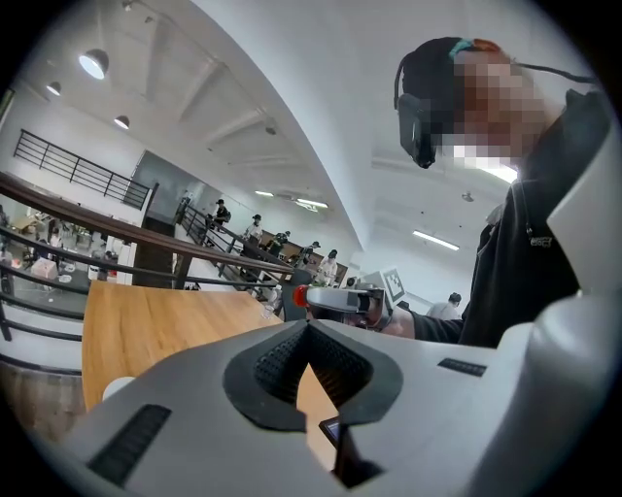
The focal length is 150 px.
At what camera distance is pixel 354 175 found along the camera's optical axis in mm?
1786

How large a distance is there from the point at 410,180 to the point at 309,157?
2.04 meters

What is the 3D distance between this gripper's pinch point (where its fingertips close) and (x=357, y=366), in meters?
0.05

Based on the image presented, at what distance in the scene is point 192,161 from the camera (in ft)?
11.23

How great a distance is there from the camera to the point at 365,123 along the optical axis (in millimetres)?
1475

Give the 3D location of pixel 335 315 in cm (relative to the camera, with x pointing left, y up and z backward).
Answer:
(-3.7, -9.6, -20.4)

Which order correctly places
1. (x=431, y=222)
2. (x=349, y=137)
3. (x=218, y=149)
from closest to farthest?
(x=349, y=137) < (x=431, y=222) < (x=218, y=149)

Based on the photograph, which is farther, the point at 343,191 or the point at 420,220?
the point at 420,220

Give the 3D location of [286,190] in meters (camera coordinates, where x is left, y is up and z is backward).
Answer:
(0.838, 2.066, -4.832)

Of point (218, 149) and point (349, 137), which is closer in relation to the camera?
point (349, 137)

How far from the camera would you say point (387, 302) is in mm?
217

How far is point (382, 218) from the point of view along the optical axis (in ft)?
12.40

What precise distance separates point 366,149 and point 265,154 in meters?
2.71

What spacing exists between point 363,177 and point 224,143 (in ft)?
12.89

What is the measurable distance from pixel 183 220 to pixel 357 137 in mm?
5202

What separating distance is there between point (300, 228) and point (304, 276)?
12.248ft

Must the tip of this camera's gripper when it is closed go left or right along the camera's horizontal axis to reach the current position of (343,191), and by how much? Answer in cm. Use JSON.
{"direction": "right", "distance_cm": 39.2}

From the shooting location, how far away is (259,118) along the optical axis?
7.169ft

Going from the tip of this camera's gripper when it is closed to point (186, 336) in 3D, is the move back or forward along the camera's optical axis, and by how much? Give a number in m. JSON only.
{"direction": "forward", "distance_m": 0.274}

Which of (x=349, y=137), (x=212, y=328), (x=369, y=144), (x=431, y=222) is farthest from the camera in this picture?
(x=431, y=222)

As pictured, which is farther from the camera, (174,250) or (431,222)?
(431,222)

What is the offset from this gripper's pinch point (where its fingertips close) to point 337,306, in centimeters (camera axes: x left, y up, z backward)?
(-2.9, -2.2, -7.9)

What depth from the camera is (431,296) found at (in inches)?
121.25

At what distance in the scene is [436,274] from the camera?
3.14 metres

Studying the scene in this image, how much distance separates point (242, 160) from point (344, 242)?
408.5 centimetres

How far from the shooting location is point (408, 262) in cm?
352.9

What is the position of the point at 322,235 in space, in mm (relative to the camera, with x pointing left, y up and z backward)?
(-366, 476, -4604)
